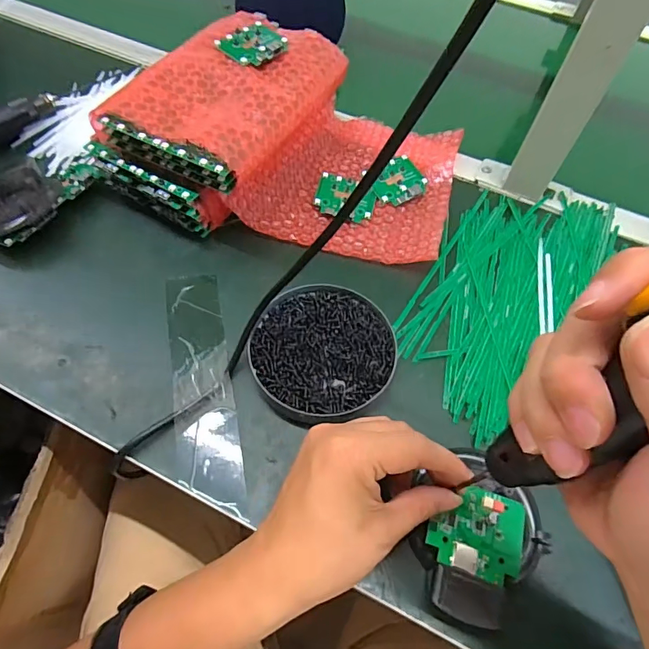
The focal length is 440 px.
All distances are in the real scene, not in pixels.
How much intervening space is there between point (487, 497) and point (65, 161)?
1.634ft

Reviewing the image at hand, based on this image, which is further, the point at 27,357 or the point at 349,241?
the point at 349,241

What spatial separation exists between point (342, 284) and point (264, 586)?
241 millimetres

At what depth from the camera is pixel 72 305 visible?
38.0 centimetres

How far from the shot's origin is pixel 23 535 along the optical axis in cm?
38.5

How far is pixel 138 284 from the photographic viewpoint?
15.48 inches

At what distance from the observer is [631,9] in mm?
318

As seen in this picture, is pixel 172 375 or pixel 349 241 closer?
pixel 172 375

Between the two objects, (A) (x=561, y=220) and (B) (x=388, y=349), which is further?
(A) (x=561, y=220)

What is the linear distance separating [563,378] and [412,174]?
14.20 inches

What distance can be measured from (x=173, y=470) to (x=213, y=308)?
13.5cm

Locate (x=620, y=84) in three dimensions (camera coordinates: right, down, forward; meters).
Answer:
(0.582, -0.473, 0.870)

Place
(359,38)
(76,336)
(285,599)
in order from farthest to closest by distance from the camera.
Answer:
(359,38) > (76,336) > (285,599)

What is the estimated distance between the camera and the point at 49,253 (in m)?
0.404

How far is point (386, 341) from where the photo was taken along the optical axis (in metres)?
0.346

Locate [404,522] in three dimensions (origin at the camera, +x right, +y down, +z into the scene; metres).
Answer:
(0.046, 0.114, 0.255)

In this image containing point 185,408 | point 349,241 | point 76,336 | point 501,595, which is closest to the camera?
point 501,595

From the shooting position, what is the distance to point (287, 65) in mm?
410

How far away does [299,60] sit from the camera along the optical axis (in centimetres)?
41.4

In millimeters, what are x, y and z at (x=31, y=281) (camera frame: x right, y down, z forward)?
(-258, -38, 389)

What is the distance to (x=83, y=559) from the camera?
473 mm

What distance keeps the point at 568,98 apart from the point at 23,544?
2.016 ft

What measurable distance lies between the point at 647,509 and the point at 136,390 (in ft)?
1.041
